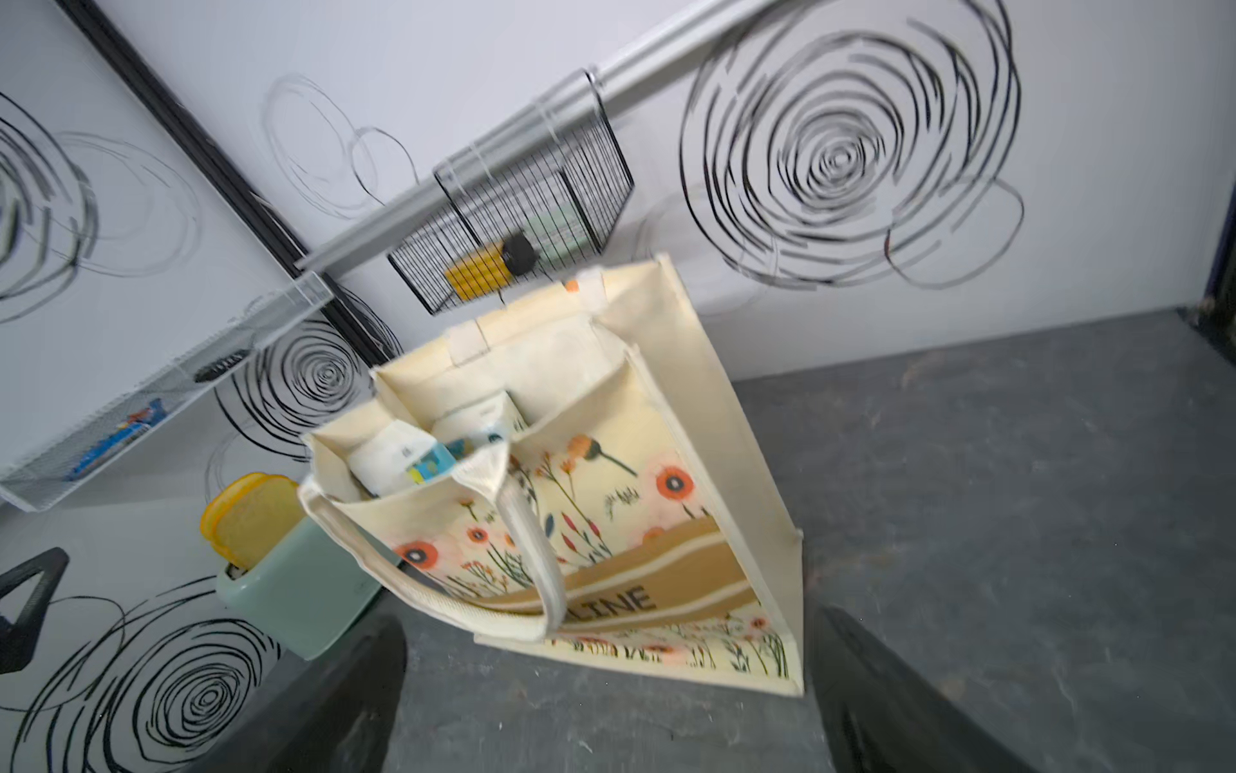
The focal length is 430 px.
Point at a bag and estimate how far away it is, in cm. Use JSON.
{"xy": [607, 543], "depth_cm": 28.7}
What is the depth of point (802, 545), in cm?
43.1
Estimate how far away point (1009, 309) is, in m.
0.502
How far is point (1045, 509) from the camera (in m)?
0.361
